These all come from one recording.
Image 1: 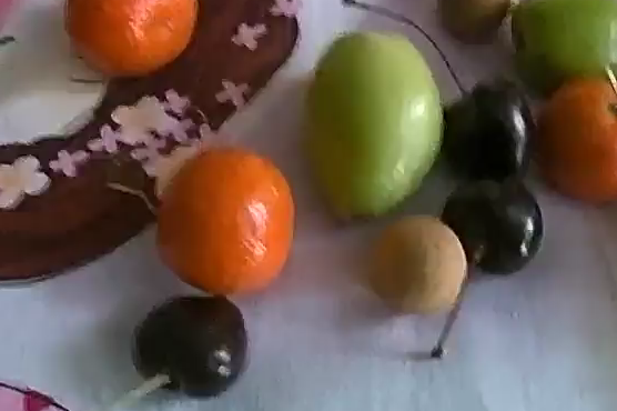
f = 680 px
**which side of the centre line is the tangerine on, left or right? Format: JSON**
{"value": "right"}

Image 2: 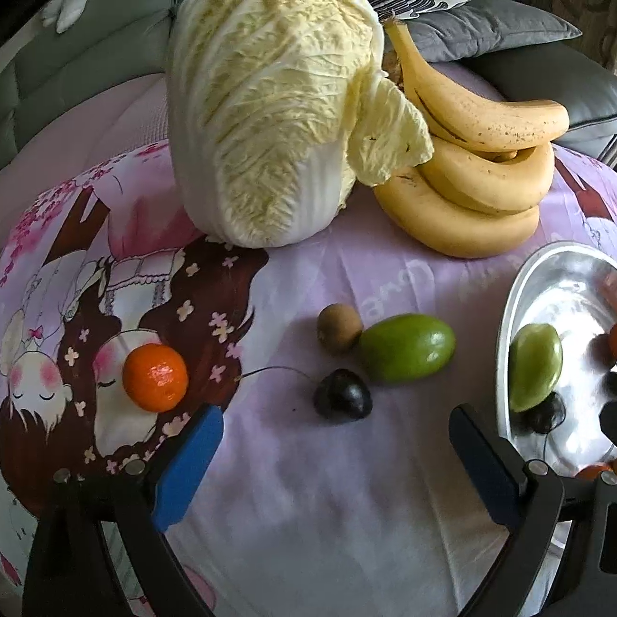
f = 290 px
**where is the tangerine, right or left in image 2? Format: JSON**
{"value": "left"}

